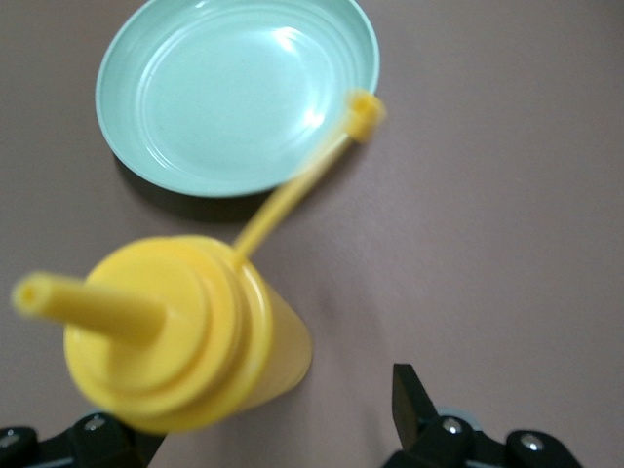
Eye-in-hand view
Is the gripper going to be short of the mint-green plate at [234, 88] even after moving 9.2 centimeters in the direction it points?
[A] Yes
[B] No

[A] Yes

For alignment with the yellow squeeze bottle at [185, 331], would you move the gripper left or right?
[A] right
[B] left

[B] left

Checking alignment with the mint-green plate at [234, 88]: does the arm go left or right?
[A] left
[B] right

[A] left

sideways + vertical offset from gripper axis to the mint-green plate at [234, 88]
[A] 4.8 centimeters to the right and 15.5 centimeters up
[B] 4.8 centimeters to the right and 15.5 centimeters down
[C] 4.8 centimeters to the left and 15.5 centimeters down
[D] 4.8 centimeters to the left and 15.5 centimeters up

[D] 4.8 centimeters to the left and 15.5 centimeters up

